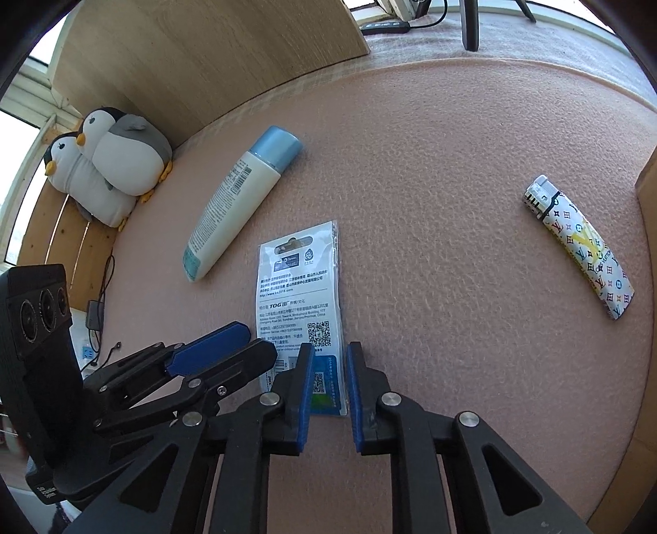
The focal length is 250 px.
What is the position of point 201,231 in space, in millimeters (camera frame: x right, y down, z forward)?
(-103, -44, 183)

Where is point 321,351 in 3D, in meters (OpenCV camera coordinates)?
(-0.004, 0.034, 0.129)

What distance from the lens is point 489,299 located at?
0.335 feet

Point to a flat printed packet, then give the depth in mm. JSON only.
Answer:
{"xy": [299, 296], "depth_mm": 142}

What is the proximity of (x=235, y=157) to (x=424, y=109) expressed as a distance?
195mm

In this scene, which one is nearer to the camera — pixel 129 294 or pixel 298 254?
pixel 298 254

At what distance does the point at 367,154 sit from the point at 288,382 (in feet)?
0.480

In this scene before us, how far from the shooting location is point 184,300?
214 millimetres

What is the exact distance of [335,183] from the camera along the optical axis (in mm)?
160

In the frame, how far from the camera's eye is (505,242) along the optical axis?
10.3 centimetres

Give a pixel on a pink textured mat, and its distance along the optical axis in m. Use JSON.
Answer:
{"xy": [431, 173], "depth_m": 0.130}

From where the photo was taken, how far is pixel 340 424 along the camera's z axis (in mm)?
122

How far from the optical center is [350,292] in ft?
0.450

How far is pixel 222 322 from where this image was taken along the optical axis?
0.592 ft

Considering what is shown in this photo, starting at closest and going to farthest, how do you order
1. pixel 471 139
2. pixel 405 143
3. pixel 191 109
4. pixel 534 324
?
pixel 534 324 → pixel 471 139 → pixel 405 143 → pixel 191 109

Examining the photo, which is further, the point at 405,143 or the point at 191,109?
the point at 191,109

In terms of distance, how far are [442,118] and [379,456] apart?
0.210 metres

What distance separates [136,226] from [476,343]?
0.533 meters

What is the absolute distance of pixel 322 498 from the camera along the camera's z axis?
113 millimetres

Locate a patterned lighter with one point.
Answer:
(579, 247)

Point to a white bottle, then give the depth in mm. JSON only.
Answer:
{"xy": [242, 197], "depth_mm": 171}
